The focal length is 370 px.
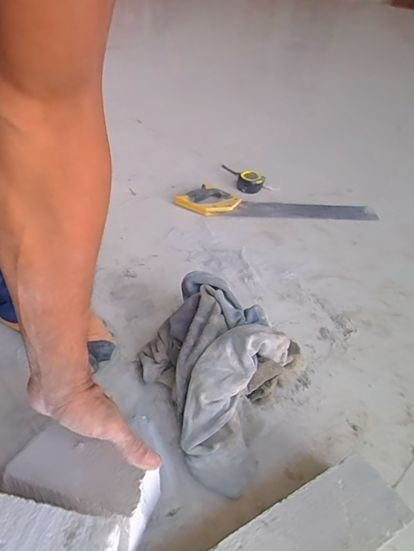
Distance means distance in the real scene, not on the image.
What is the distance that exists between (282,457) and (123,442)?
25.1 cm

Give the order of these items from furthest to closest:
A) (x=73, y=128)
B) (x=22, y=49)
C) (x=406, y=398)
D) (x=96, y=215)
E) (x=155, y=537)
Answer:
(x=406, y=398)
(x=155, y=537)
(x=96, y=215)
(x=73, y=128)
(x=22, y=49)

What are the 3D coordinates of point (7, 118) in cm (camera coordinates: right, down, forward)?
(-13.9, -11.0, 26.0)

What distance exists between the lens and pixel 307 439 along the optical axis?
53.6cm

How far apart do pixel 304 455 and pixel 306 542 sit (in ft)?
0.473

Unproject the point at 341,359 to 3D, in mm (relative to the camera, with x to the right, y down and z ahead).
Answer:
(230, 143, 636)

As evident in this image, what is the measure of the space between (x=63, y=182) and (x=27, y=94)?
2.50 inches

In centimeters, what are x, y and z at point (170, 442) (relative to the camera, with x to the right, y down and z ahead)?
(-5.1, 23.5, 52.3)

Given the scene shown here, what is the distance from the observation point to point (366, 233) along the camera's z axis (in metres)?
0.903

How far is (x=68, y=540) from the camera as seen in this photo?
30.6 cm

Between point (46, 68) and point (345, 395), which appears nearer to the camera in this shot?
point (46, 68)

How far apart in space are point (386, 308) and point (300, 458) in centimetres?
37.0

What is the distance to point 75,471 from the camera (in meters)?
0.400

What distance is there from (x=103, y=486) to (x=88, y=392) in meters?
0.102

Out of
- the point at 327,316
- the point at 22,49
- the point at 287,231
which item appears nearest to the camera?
the point at 22,49

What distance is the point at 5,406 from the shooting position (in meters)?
0.542

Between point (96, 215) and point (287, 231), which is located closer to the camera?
point (96, 215)

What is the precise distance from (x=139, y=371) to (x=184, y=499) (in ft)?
0.660

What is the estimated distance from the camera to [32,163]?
277mm

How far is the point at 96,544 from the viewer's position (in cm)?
30.8

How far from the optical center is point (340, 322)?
0.698 metres

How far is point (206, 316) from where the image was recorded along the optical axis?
56.7 centimetres
